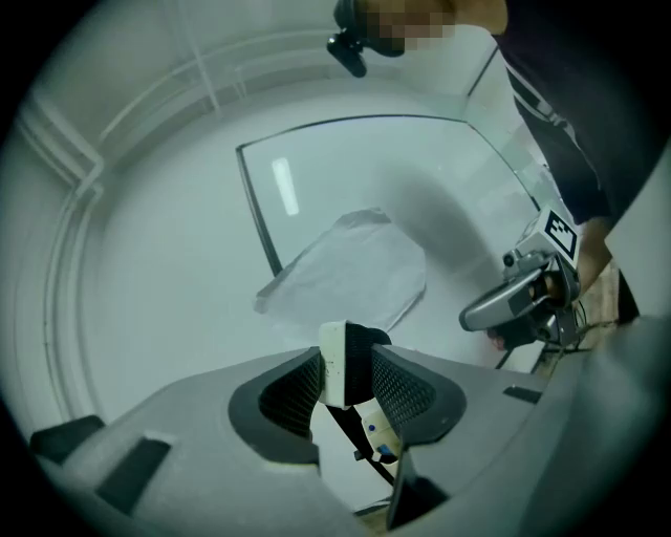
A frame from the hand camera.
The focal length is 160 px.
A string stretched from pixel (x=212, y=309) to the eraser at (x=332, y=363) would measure 11.2 inches.
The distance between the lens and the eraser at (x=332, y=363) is 3.8 inches.
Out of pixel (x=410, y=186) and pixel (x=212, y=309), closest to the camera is pixel (x=212, y=309).
